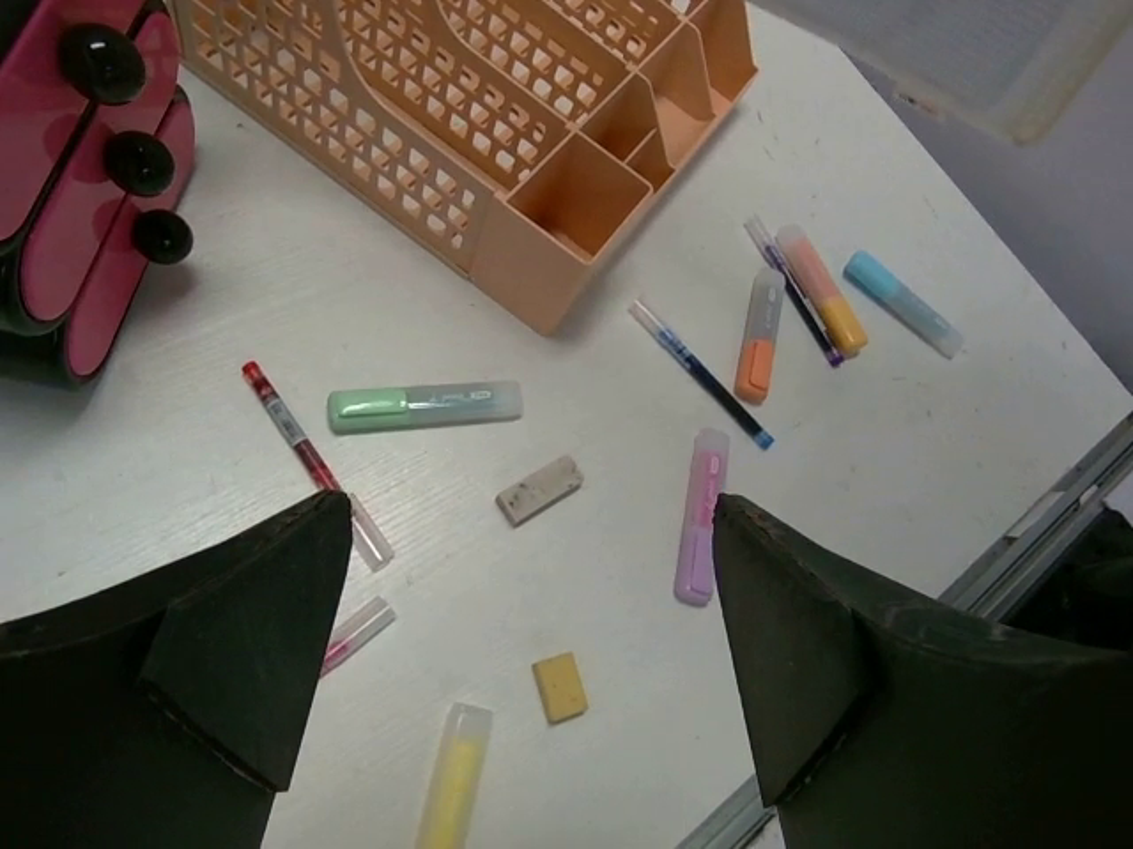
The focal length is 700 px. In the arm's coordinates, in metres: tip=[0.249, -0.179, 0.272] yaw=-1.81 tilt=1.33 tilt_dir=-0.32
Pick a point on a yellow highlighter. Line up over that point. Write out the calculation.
Yellow highlighter: pixel (447, 814)
Spot straight below the gripper: (396, 654)
Offset right in the picture: about 0.032 m
Offset up in the picture: about -0.078 m
Picture right, in the arm's axes = (cos(yaw), sin(yaw)) = (cos(-1.81), sin(-1.81)) = (-0.237, -0.972)
Picture up, in the arm's axes = (-sin(yaw), cos(yaw)) = (0.972, -0.237)
Move = offset right * picture right + offset up * picture up = 0.032 * (-0.237, -0.972) + (-0.078) * (0.972, -0.237) = (-0.083, -0.013) m
Target = tip + move = (0.249, -0.179) + (-0.083, -0.013) = (0.166, -0.192) m
Distance to move = sqrt((-0.083)^2 + (-0.013)^2) = 0.084 m
Lined up before the move (within 0.02 m)? 0.084 >= 0.02, so no
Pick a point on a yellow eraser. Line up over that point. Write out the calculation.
Yellow eraser: pixel (556, 673)
Spot straight below the gripper: (396, 654)
Offset right in the picture: about 0.088 m
Offset up in the picture: about -0.007 m
Picture right, in the arm's axes = (cos(yaw), sin(yaw)) = (cos(-1.81), sin(-1.81)) = (-0.237, -0.972)
Picture up, in the arm's axes = (-sin(yaw), cos(yaw)) = (0.972, -0.237)
Move = offset right * picture right + offset up * picture up = 0.088 * (-0.237, -0.972) + (-0.007) * (0.972, -0.237) = (-0.028, -0.084) m
Target = tip + move = (0.249, -0.179) + (-0.028, -0.084) = (0.221, -0.263) m
Distance to move = sqrt((-0.028)^2 + (-0.084)^2) = 0.089 m
Lined up before the move (within 0.02 m)? 0.089 >= 0.02, so no
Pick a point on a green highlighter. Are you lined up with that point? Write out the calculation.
Green highlighter: pixel (395, 407)
Spot straight below the gripper: (396, 654)
Offset right in the picture: about -0.016 m
Offset up in the picture: about 0.137 m
Picture right, in the arm's axes = (cos(yaw), sin(yaw)) = (cos(-1.81), sin(-1.81)) = (-0.237, -0.972)
Picture up, in the arm's axes = (-sin(yaw), cos(yaw)) = (0.972, -0.237)
Move = offset right * picture right + offset up * picture up = -0.016 * (-0.237, -0.972) + 0.137 * (0.972, -0.237) = (0.137, -0.017) m
Target = tip + move = (0.249, -0.179) + (0.137, -0.017) = (0.386, -0.196) m
Distance to move = sqrt(0.137^2 + (-0.017)^2) = 0.138 m
Lined up (within 0.02 m)? 0.138 >= 0.02, so no
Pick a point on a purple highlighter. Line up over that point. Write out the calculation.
Purple highlighter: pixel (694, 584)
Spot straight below the gripper: (396, 654)
Offset right in the picture: about 0.175 m
Offset up in the picture: about 0.047 m
Picture right, in the arm's axes = (cos(yaw), sin(yaw)) = (cos(-1.81), sin(-1.81)) = (-0.237, -0.972)
Picture up, in the arm's axes = (-sin(yaw), cos(yaw)) = (0.972, -0.237)
Move = offset right * picture right + offset up * picture up = 0.175 * (-0.237, -0.972) + 0.047 * (0.972, -0.237) = (0.004, -0.181) m
Target = tip + move = (0.249, -0.179) + (0.004, -0.181) = (0.253, -0.360) m
Distance to move = sqrt(0.004^2 + (-0.181)^2) = 0.181 m
Lined up before the move (within 0.02 m)? 0.181 >= 0.02, so no
